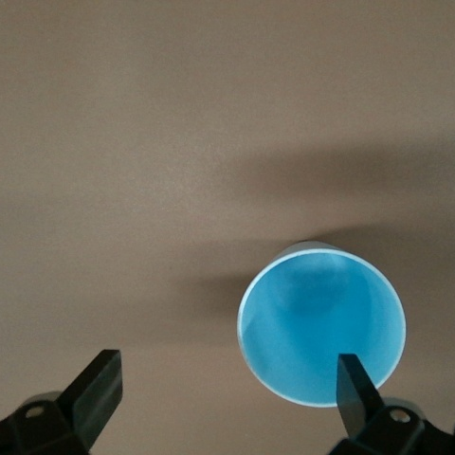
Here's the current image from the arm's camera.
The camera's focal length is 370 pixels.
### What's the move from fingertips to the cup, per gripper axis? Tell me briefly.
Looks like 55 millimeters right, 7 millimeters up and 83 millimeters forward.

